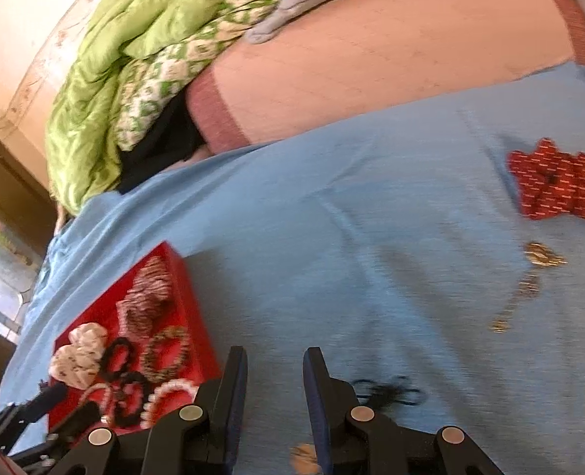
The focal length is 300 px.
### What is the depth value of the spot at (406, 116) in centimetres? Answer in a sentence.
The picture puts the spot at (406, 116) at a depth of 35.9 centimeters.

### What's the 3D distance the spot at (340, 68) to the spot at (487, 436) in centimetres? Answer in a sentence.
The estimated distance from the spot at (487, 436) to the spot at (340, 68) is 46.9 centimeters.

### What's the distance from my viewpoint to the spot at (487, 436) in centimetres? Answer in a sentence.
The camera depth at the spot at (487, 436) is 11.1 centimeters.

